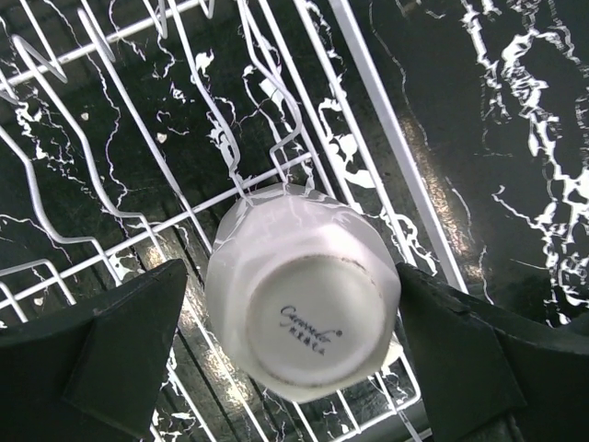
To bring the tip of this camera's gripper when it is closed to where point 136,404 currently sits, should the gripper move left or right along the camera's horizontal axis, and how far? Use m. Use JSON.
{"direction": "left", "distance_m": 0.044}

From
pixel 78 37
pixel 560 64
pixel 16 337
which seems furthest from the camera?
pixel 560 64

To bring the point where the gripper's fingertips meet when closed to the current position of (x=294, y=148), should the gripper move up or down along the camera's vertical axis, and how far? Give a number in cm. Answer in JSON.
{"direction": "up", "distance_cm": 7.0}

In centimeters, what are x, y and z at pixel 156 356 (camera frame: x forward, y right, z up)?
(11.8, -4.6, -4.4)

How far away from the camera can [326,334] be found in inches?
4.69

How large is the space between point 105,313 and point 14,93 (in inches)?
8.34

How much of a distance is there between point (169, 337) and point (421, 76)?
22.6cm

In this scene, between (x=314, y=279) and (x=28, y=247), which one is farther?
(x=28, y=247)

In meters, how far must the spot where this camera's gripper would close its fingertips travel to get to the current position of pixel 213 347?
0.135

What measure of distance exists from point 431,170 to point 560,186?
0.339 feet

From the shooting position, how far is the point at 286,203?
13.6cm

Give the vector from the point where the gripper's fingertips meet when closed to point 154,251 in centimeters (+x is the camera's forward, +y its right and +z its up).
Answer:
(9.1, -9.3, 0.1)

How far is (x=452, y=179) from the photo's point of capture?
256 millimetres

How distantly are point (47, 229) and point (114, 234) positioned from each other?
0.041 metres

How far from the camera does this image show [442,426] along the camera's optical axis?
0.341 ft

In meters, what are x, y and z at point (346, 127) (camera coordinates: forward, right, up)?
(0.244, 0.034, 0.066)

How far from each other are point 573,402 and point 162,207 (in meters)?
0.227

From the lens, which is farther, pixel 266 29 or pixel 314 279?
pixel 266 29

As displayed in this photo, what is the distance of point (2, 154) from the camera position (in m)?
0.224

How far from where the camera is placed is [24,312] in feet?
0.775

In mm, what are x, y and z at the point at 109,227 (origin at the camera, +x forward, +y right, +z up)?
(235, -123, -2)

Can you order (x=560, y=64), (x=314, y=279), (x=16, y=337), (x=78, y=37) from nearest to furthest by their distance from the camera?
(x=16, y=337)
(x=314, y=279)
(x=78, y=37)
(x=560, y=64)

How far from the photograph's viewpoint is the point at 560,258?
27.2 cm

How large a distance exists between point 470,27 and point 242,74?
161mm

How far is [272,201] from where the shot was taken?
14.2cm

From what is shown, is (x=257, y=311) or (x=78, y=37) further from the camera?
(x=78, y=37)

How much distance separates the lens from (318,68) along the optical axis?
0.238 metres
